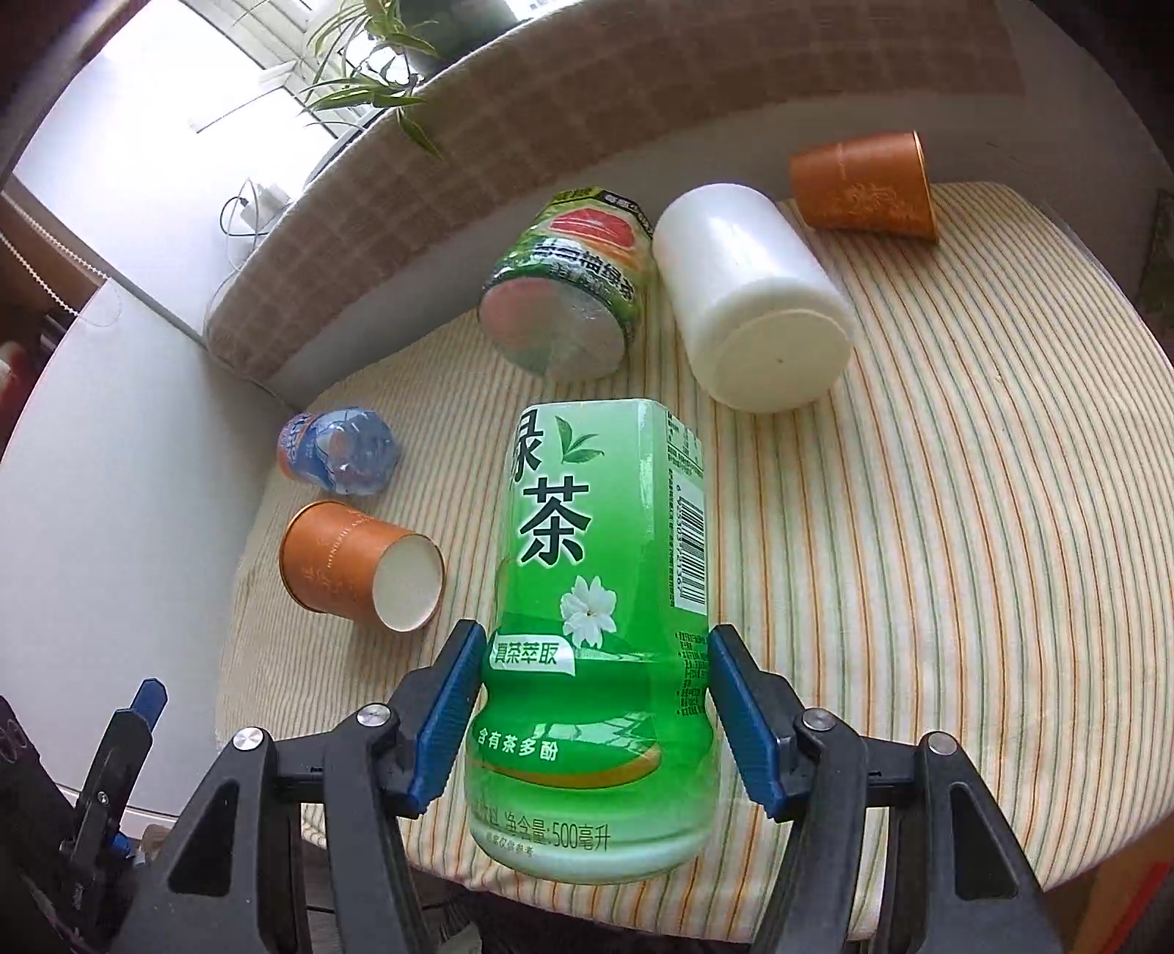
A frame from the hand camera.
(1) How wide is the green tea cup, for grasping purposes? A rough figure will do. Use a full sentence.
Solution: A gripper closing on the green tea cup needs an opening of about 5 cm.
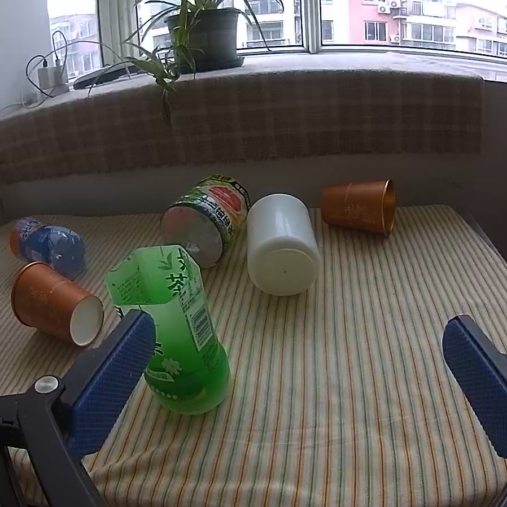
(2) How wide is the white jar, for grasping purposes? A rough figure will do. Use a full sentence.
Solution: A gripper closing on the white jar needs an opening of about 7 cm.
